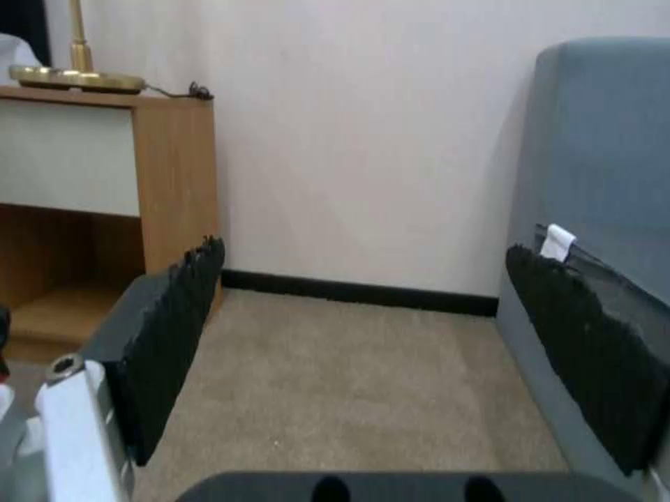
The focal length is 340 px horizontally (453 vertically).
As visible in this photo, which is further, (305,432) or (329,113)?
(329,113)

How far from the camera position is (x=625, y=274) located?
1.584 feet

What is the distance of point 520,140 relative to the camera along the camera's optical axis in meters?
0.92

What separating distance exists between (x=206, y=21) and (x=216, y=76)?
0.11 m

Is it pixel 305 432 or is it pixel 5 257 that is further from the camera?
pixel 5 257

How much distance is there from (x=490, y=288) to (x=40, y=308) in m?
1.18

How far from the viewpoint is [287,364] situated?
80.3cm

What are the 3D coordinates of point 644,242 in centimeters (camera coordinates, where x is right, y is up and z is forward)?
(56.2, 1.4, 61.0)

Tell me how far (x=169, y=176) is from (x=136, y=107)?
0.450ft

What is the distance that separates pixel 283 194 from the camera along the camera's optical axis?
1.01 m

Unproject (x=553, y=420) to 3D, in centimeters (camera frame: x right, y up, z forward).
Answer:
(42.7, -24.6, 65.5)

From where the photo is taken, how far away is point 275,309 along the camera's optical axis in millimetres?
996

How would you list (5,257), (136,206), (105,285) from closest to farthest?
(136,206), (5,257), (105,285)

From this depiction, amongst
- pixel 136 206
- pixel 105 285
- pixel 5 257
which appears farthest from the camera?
pixel 105 285

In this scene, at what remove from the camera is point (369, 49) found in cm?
90.4

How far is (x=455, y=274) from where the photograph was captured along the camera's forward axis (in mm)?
1011

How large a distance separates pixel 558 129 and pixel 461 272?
0.38 m

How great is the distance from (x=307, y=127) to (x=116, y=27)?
57.7 cm

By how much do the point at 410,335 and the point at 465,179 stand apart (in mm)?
363

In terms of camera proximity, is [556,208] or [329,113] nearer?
[556,208]

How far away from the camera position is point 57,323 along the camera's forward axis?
0.74 metres

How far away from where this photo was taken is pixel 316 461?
59.6cm

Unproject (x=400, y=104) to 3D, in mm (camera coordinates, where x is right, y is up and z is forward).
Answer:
(180, 304, 925)
